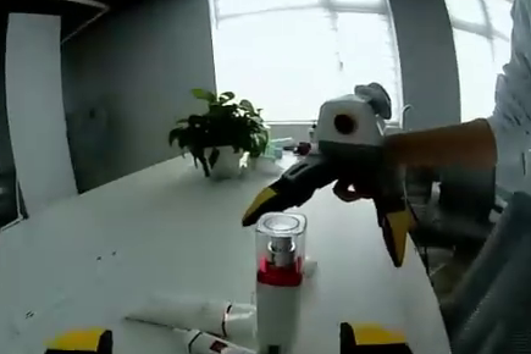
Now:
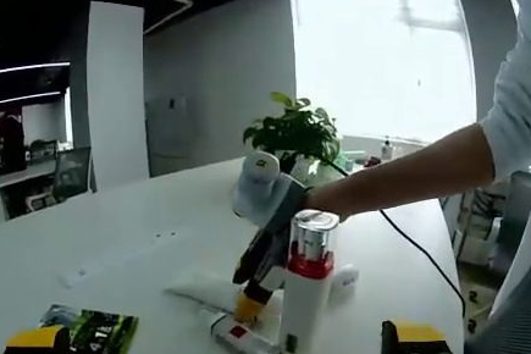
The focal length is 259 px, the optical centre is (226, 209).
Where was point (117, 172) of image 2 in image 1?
[46, 192]
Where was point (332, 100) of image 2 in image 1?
[255, 89]
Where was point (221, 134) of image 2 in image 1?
[143, 139]
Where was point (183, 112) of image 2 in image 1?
[104, 121]
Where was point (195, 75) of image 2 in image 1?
[114, 81]
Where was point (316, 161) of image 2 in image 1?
[245, 154]
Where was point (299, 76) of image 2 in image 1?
[217, 70]
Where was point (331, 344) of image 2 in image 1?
[310, 341]
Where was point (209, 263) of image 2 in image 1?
[160, 279]
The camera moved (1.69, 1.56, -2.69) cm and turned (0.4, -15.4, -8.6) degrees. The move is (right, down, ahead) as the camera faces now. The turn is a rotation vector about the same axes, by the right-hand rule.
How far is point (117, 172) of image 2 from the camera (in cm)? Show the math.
Same point in image 1: (46, 192)
Lens distortion: too large to triangulate
Depth ≈ 280.4 cm
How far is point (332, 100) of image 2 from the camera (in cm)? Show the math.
Same point in image 1: (255, 89)
Lens distortion: too large to triangulate
Depth ≈ 216.4 cm
